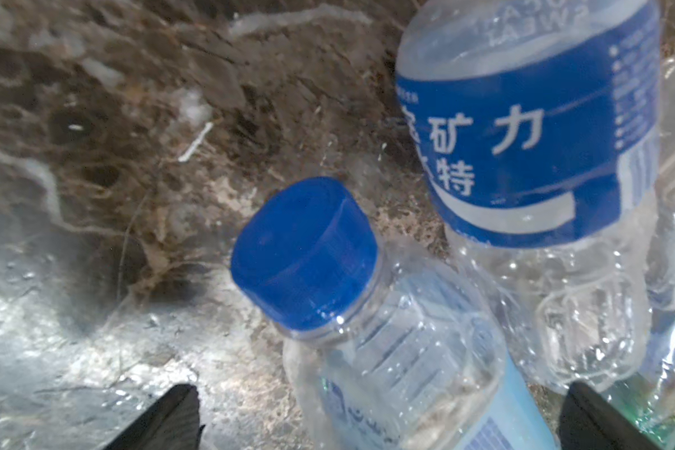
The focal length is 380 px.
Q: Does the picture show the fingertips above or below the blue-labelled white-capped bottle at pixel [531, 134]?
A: below
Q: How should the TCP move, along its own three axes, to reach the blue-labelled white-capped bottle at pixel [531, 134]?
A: right by 0.033 m, then up by 0.062 m, then forward by 0.014 m
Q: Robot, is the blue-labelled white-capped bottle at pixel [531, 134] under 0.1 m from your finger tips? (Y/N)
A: Y
